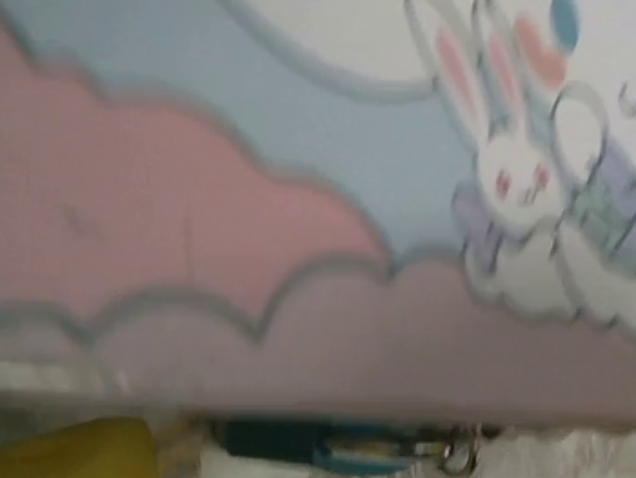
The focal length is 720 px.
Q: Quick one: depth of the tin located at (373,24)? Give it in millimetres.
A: ~64 millimetres
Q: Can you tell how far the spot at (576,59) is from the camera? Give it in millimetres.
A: ~80 millimetres
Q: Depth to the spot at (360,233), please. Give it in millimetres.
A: ~62 millimetres
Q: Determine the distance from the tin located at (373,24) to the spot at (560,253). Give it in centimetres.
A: ~3.1 centimetres
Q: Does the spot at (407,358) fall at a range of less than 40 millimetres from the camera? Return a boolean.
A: false
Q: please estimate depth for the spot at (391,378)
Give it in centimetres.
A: ~6.2 centimetres
